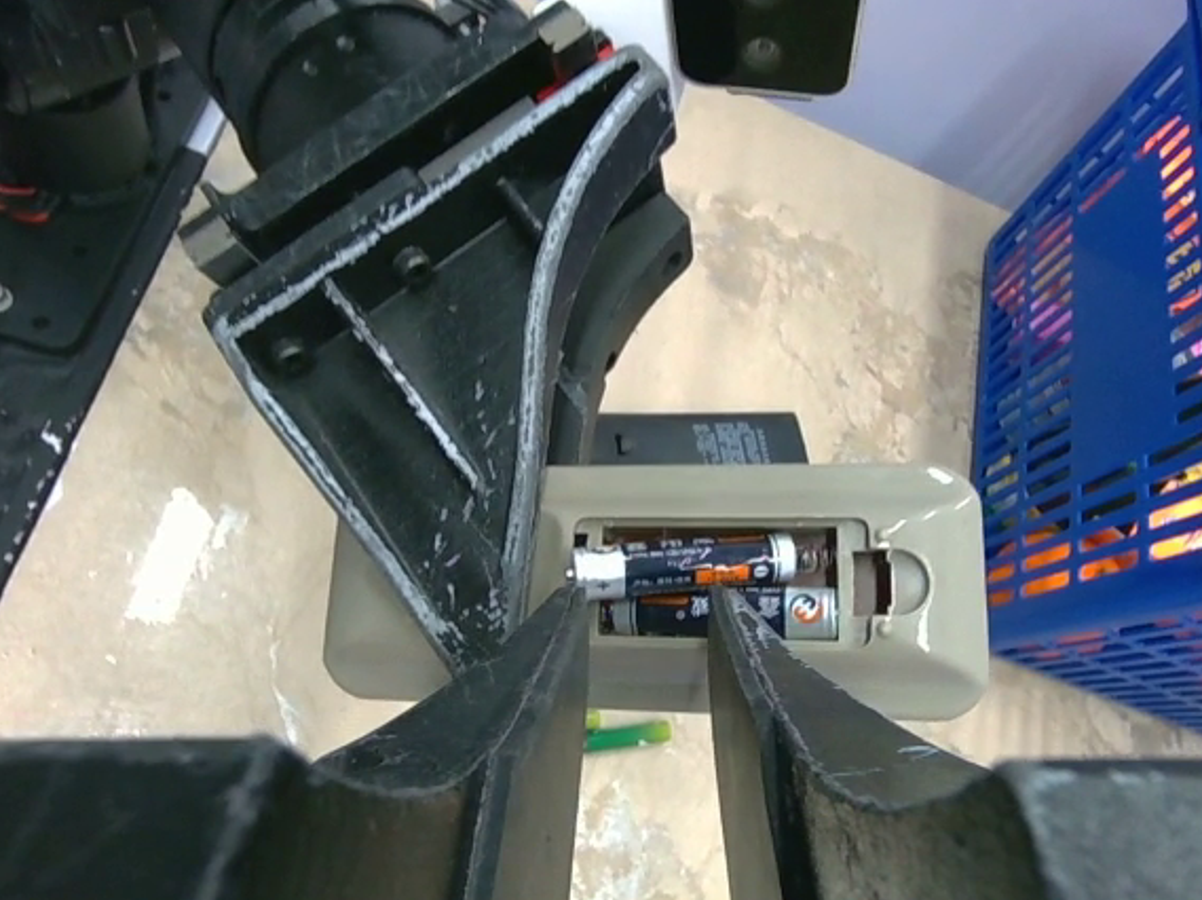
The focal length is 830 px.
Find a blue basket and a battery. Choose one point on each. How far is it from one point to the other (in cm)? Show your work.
Blue basket: pixel (1141, 582), depth ≈ 36.8 cm
Battery: pixel (757, 560), depth ≈ 15.3 cm
Gap across the image ≈ 20.0 cm
Depth gap = 36.8 - 15.3 = 21.5 cm
Total distance = sqrt(gap across the image^2 + depth gap^2) = sqrt(20.0^2 + 21.5^2) = 29.4 cm
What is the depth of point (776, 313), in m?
0.529
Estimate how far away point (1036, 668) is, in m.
0.495
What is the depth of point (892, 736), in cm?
8.2
